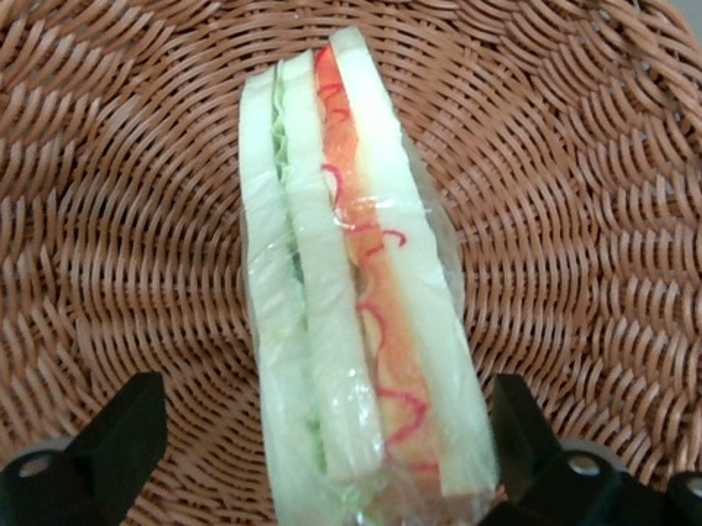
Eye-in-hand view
Using the gripper's own axes, the move from the fingertips to the sandwich near <350, 313> is 1 cm to the right, 3 cm up and 3 cm back.
